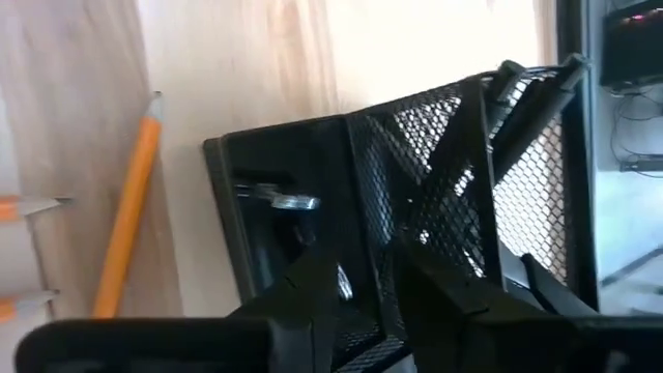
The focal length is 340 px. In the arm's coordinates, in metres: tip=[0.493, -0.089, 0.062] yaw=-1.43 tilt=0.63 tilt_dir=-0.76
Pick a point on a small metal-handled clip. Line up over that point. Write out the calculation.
Small metal-handled clip: pixel (281, 200)
Where the gripper would land: (299, 227)
Error right in the picture: about -0.009 m
Error up in the picture: about 0.012 m
Picture right, in the arm's axes = (cos(yaw), sin(yaw)) = (cos(-1.43), sin(-1.43)) = (0.140, -0.990)
Picture up, in the arm's axes = (-sin(yaw), cos(yaw)) = (0.990, 0.140)
Move = error right * picture right + error up * picture up = -0.009 * (0.140, -0.990) + 0.012 * (0.990, 0.140) = (0.011, 0.011) m
New position = tip + move = (0.493, -0.089) + (0.011, 0.011) = (0.504, -0.078) m
Length of the move = sqrt(0.011^2 + 0.011^2) = 0.016 m
Lined up to begin with (within 0.02 m)? 0.016 < 0.02, so yes
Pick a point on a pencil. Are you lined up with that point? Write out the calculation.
Pencil: pixel (130, 202)
Where the gripper would land: (299, 227)
Error right in the picture: about -0.069 m
Error up in the picture: about 0.013 m
Picture right, in the arm's axes = (cos(yaw), sin(yaw)) = (cos(-1.43), sin(-1.43)) = (0.140, -0.990)
Picture up, in the arm's axes = (-sin(yaw), cos(yaw)) = (0.990, 0.140)
Move = error right * picture right + error up * picture up = -0.069 * (0.140, -0.990) + 0.013 * (0.990, 0.140) = (0.003, 0.070) m
New position = tip + move = (0.493, -0.089) + (0.003, 0.070) = (0.496, -0.019) m
Length of the move = sqrt(0.003^2 + 0.070^2) = 0.070 m
Lined up (within 0.02 m)? 0.070 >= 0.02, so no
